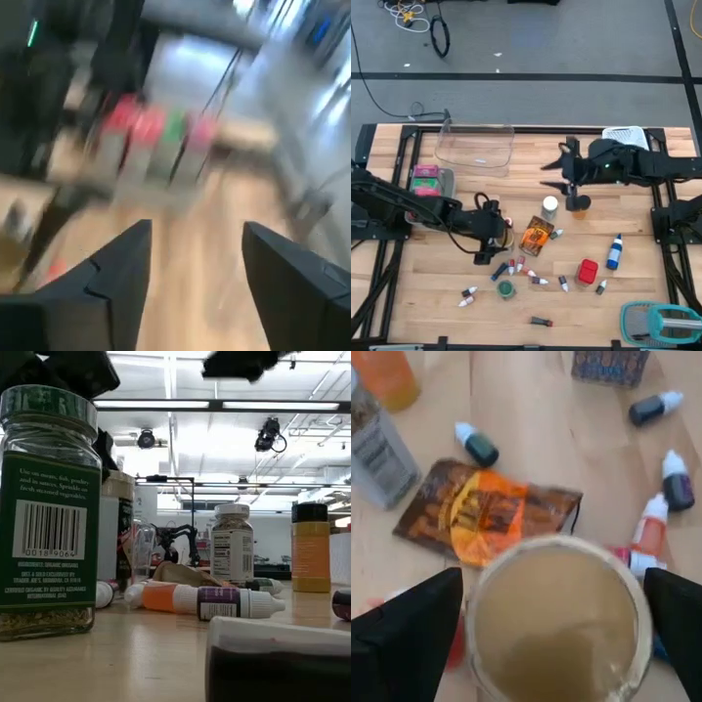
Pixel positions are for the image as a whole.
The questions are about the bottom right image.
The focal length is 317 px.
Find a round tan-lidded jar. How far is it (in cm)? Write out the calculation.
Position in the image: (554, 619)
Edge pixels: (466, 617), (650, 617)
Apparent span = 650 - 466 = 184 px
Physical span ≈ 5.5 cm
Distance = focal length × physical span / apparent span = 317 × 5.5 / 184 = 9.5 cm
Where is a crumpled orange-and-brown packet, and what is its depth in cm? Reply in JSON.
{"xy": [487, 517], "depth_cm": 22.7}
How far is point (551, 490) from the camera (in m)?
0.219
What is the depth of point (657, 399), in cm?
26.0
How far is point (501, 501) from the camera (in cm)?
22.7
